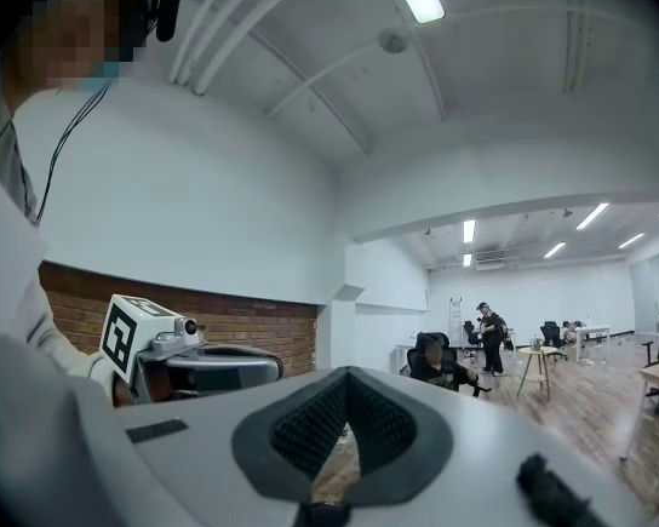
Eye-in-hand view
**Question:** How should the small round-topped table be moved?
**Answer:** Lift it by its legs or top with a steady grip and keep it upright so it doesn't tip.

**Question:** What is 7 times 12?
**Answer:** It's 84

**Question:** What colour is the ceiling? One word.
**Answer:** White

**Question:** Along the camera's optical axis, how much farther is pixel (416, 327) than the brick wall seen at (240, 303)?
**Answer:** My estimate is 12.7 ft.

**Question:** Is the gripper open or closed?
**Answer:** The gripper's jaws look open, with a gap between them.

